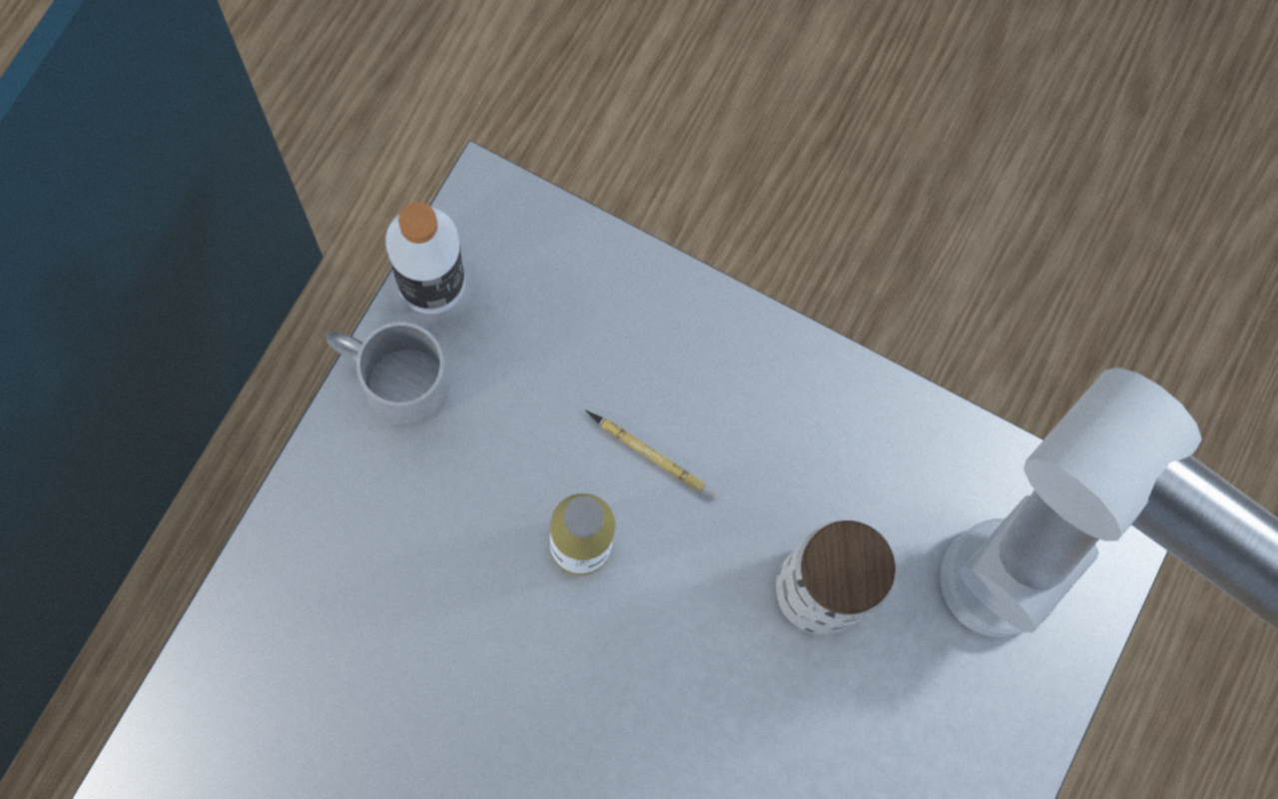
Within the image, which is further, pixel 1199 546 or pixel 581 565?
pixel 581 565

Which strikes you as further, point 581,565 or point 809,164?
point 809,164

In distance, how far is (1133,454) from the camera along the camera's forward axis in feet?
3.317

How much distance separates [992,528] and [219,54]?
0.845 meters

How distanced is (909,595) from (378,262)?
1.070 m

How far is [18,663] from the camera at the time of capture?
1.915 m

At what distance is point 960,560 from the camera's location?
1.395m

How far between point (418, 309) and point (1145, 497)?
0.673 metres

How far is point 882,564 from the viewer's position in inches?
50.43

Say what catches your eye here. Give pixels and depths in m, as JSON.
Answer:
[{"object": "jar", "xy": [836, 577], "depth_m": 1.277}, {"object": "bottle", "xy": [581, 533], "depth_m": 1.267}]

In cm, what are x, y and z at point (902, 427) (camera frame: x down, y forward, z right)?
(2.5, 145.5, 22.9)

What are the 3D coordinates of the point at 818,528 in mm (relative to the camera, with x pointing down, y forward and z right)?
(101, 1304, 140)

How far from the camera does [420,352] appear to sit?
1.445 meters

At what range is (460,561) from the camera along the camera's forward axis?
1.408 m

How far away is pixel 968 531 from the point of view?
1.403 m

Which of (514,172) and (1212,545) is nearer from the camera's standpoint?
(1212,545)

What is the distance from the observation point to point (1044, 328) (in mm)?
2276

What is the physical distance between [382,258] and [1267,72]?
1278 mm
